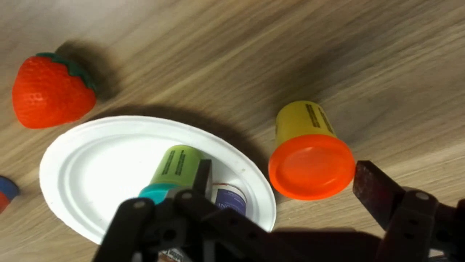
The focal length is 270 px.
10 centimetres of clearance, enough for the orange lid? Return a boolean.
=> true
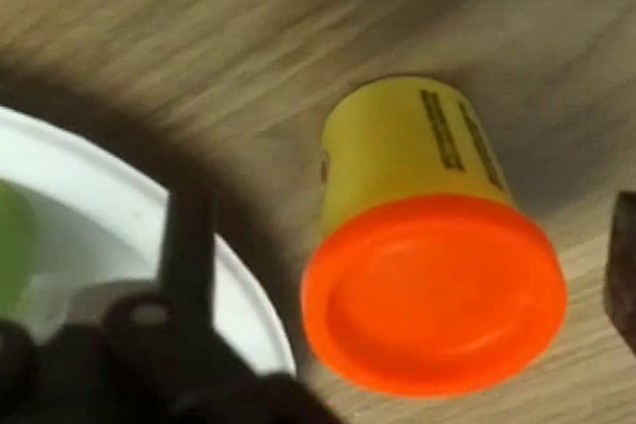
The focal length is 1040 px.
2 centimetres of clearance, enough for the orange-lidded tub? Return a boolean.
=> false
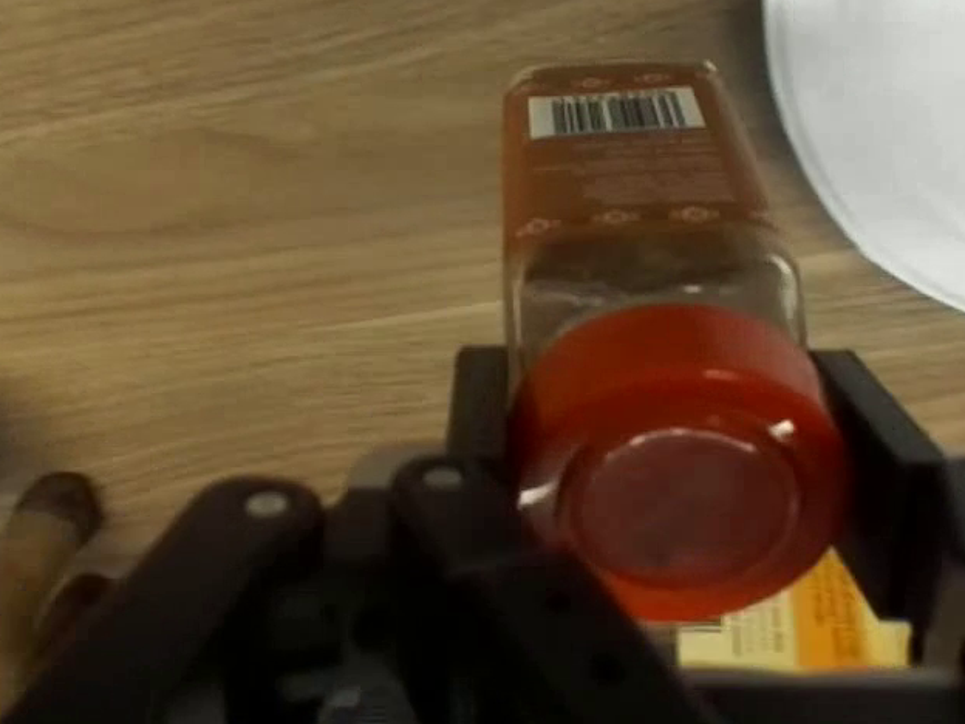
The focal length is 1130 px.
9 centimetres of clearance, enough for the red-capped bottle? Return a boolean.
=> true
